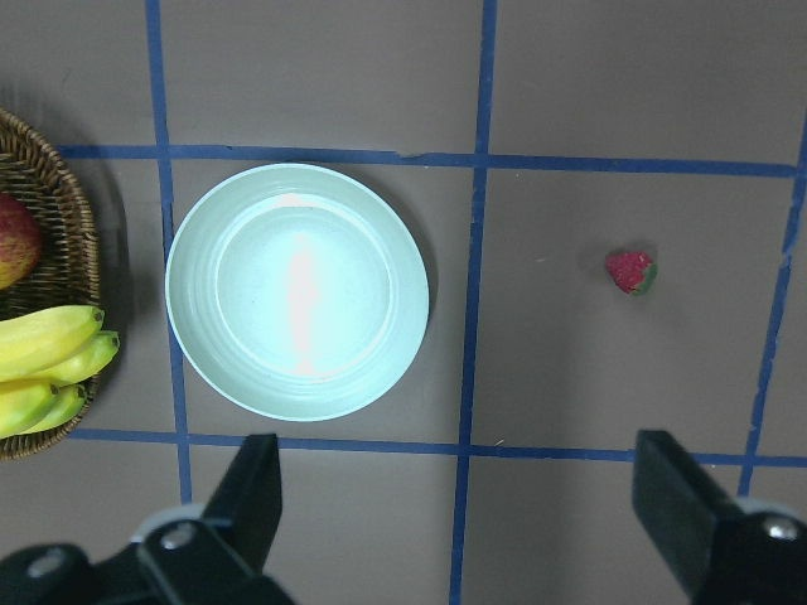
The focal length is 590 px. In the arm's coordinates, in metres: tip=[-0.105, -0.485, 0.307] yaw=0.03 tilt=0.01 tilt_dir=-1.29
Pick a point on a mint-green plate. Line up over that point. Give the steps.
Mint-green plate: at (298, 289)
Spot straight below the gripper: (435, 265)
Error right in the picture ~ -0.108 m
Error up in the picture ~ -0.016 m
Picture right, in the arm's axes = (cos(yaw), sin(yaw)) = (cos(0.03), sin(0.03)) = (1.000, 0.030)
Picture up, in the arm's axes = (-sin(yaw), cos(yaw)) = (-0.030, 1.000)
Move = error right * picture right + error up * picture up = -0.108 * (1.000, 0.030) + (-0.016) * (-0.030, 1.000) = (-0.108, -0.019) m
Goal = tip + move = (-0.105, -0.485) + (-0.108, -0.019) = (-0.213, -0.504) m
Length of the move = sqrt((-0.108)**2 + (-0.019)**2) = 0.110 m
Lined up to begin with (within 0.02 m)? 0.110 >= 0.02, so no
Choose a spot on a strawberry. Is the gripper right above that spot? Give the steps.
Strawberry: at (632, 270)
Spot straight below the gripper: (435, 265)
Error right in the picture ~ 0.142 m
Error up in the picture ~ -0.001 m
Picture right, in the arm's axes = (cos(yaw), sin(yaw)) = (cos(0.03), sin(0.03)) = (1.000, 0.030)
Picture up, in the arm's axes = (-sin(yaw), cos(yaw)) = (-0.030, 1.000)
Move = error right * picture right + error up * picture up = 0.142 * (1.000, 0.030) + (-0.001) * (-0.030, 1.000) = (0.142, 0.003) m
Goal = tip + move = (-0.105, -0.485) + (0.142, 0.003) = (0.037, -0.482) m
Length of the move = sqrt(0.142**2 + 0.003**2) = 0.142 m
Lined up (within 0.02 m)? 0.142 >= 0.02, so no
